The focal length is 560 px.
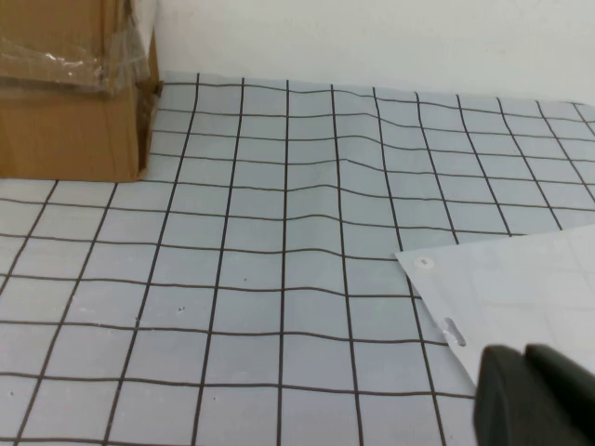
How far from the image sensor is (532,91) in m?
0.673

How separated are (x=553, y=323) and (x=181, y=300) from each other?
27.6cm

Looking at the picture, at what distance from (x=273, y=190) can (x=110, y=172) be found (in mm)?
141

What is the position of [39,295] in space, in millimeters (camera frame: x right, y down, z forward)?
(-177, 42, 394)

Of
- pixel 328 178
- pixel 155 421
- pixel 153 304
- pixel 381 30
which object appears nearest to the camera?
pixel 155 421

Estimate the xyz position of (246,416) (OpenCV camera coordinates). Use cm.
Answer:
(-3.0, 11.0, 34.3)

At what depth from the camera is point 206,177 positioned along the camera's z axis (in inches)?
20.17

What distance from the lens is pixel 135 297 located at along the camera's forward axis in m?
0.400

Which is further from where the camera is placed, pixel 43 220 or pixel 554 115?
pixel 554 115

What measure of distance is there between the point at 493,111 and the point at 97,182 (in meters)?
0.440

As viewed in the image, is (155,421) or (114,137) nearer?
(155,421)

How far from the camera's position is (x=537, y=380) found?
0.099m

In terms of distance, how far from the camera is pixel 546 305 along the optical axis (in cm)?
43.9

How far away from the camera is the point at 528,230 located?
503 millimetres

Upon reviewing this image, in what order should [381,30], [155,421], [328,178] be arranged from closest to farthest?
[155,421] → [328,178] → [381,30]

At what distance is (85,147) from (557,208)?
16.69 inches

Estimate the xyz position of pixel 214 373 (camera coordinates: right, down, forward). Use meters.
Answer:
(-0.052, 0.089, 0.362)

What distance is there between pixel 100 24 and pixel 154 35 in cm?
21.4

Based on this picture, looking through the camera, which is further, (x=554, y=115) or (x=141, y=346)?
(x=554, y=115)

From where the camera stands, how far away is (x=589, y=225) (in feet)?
1.705

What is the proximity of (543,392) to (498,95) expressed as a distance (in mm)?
641

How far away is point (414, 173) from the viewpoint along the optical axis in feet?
1.800

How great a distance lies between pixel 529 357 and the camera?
4.26 inches
